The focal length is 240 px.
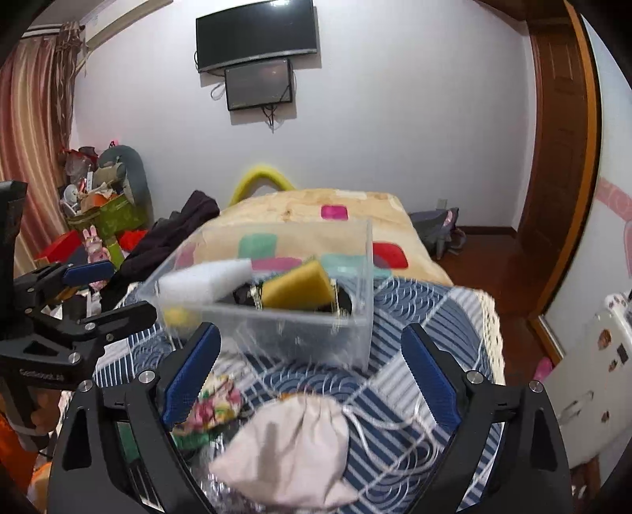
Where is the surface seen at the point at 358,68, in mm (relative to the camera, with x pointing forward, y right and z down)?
(1072, 285, -1140)

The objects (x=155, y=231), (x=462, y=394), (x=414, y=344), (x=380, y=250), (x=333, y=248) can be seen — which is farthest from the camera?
(x=155, y=231)

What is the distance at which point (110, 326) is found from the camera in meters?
0.098

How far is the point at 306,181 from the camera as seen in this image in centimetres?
150.5

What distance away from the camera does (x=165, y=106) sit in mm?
1164

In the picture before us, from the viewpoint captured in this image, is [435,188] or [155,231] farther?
[435,188]

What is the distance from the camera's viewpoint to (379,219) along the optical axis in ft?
2.383

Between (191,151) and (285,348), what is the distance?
160.3cm

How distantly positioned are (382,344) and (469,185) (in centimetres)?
177.7

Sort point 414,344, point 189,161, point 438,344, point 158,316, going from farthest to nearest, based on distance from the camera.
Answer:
point 189,161, point 158,316, point 438,344, point 414,344

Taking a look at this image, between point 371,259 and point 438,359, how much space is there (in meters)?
0.148

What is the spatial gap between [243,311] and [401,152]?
1.533 metres

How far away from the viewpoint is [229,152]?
1383 mm

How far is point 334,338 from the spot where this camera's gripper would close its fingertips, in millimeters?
63

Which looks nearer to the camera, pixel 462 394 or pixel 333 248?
pixel 462 394

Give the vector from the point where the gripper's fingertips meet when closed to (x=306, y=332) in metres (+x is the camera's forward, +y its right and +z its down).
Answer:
(0.058, -0.003, 0.018)

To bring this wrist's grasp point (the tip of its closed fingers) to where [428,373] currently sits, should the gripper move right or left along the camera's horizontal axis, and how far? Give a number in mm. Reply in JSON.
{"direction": "right", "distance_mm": 44}

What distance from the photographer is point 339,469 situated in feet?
0.404

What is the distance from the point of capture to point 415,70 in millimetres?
1038

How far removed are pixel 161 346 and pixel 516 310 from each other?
158.4 centimetres

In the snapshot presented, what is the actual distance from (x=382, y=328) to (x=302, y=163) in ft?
4.539

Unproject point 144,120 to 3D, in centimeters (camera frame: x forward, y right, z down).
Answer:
(119.6, -115.2, -99.4)

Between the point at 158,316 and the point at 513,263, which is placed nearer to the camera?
the point at 158,316

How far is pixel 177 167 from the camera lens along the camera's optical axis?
1.420m

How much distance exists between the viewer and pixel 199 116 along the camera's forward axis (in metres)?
1.234

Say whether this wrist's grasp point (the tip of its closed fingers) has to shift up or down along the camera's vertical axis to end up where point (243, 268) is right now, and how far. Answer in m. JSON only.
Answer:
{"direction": "up", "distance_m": 0.030}

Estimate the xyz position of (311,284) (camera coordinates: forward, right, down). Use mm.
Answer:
(219, 2, 19)
